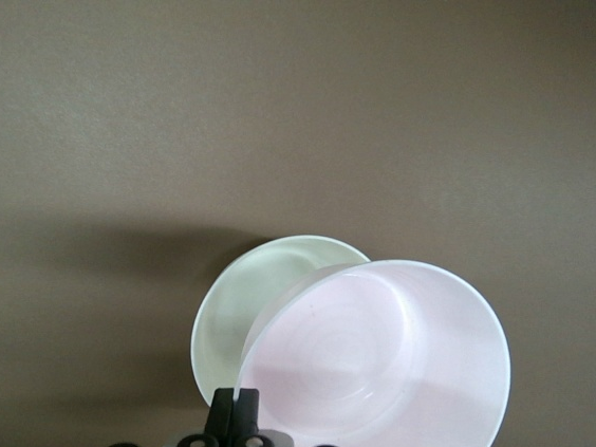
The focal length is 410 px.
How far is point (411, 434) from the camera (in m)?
0.187
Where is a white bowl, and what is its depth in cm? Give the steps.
Location: (238, 311)
Edge pixels: (191, 362), (325, 237)
Size in the image = √((325 - 191)² + (362 - 237)²) = 183 px
Actual size ≈ 11.0 cm
Distance from the camera = focal length × actual size / size in the image = 410 × 11.0 / 183 = 24.6 cm
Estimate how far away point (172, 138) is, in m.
0.232
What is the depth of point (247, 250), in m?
0.255
